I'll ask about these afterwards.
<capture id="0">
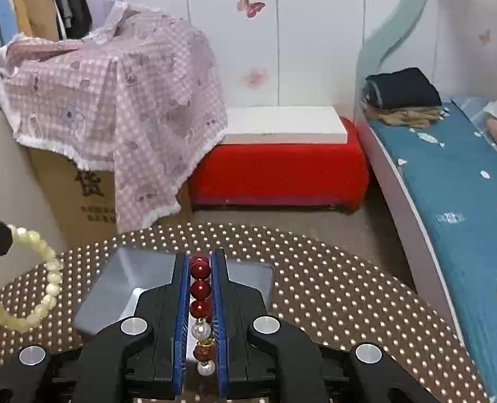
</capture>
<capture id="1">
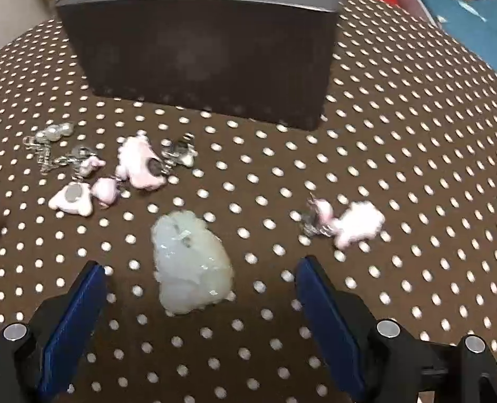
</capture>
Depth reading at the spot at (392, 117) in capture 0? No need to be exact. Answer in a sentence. The spot at (392, 117) in capture 0 is at a depth of 1.2m.
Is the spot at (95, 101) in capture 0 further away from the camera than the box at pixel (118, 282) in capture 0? yes
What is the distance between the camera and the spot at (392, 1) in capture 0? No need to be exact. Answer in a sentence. Relative to the camera, the spot at (392, 1) in capture 0 sits at a depth of 1.2m.
